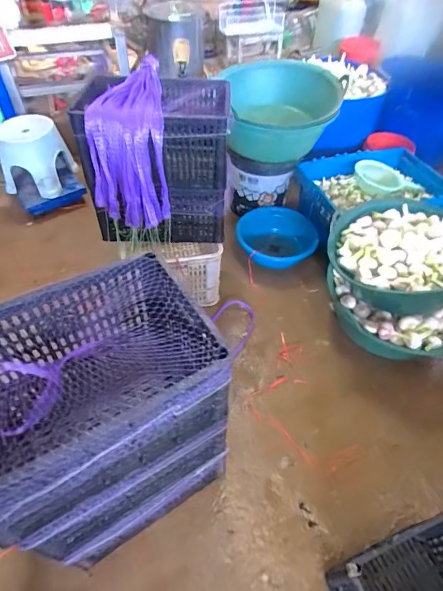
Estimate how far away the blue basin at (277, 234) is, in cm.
165.9
